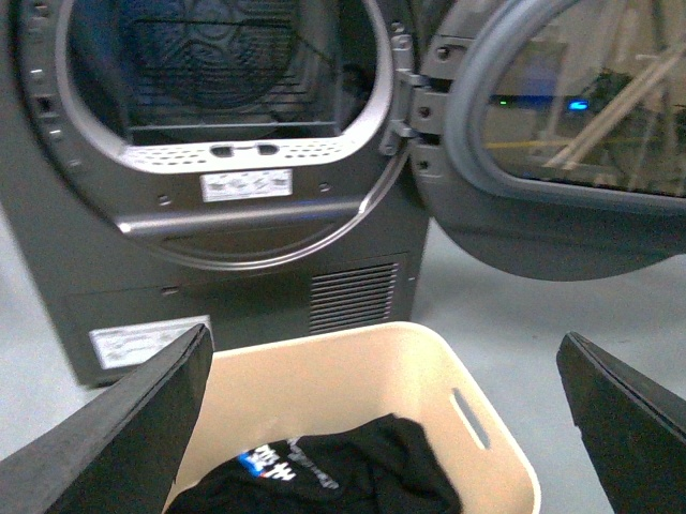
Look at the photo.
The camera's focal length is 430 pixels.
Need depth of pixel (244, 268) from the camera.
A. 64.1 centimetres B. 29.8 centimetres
A. 64.1 centimetres
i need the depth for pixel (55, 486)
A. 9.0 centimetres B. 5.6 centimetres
B. 5.6 centimetres
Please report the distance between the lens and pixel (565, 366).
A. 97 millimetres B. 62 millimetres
A. 97 millimetres
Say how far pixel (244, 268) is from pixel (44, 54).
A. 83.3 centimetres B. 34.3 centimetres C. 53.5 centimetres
B. 34.3 centimetres
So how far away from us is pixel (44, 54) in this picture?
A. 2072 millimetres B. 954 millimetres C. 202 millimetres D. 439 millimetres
D. 439 millimetres
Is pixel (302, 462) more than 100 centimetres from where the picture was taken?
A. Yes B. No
B. No
